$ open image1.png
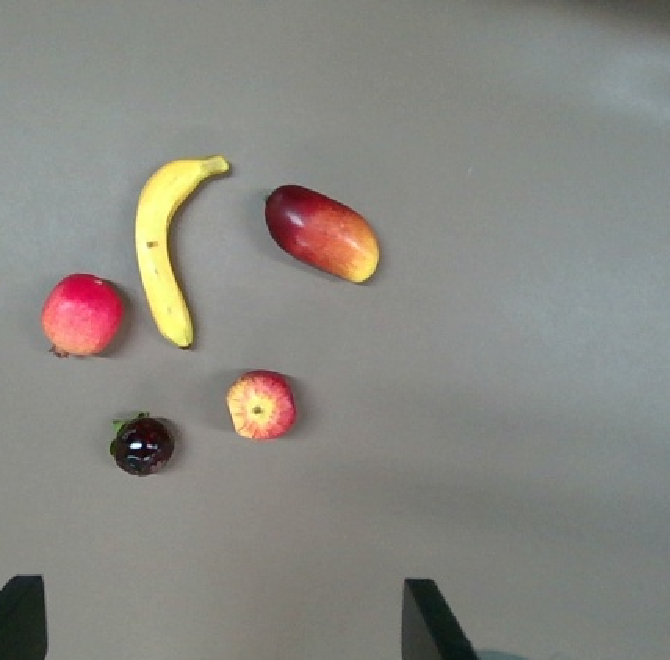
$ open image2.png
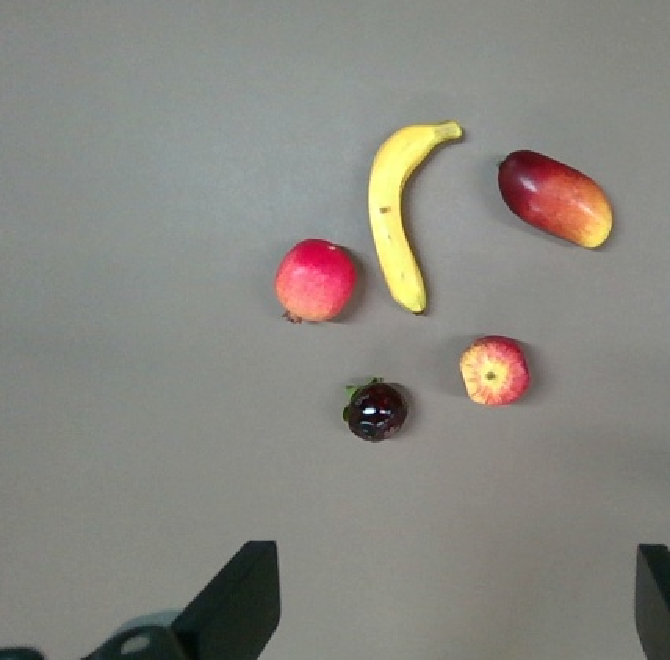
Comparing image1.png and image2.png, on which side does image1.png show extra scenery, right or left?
Right
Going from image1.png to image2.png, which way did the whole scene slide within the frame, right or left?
Right
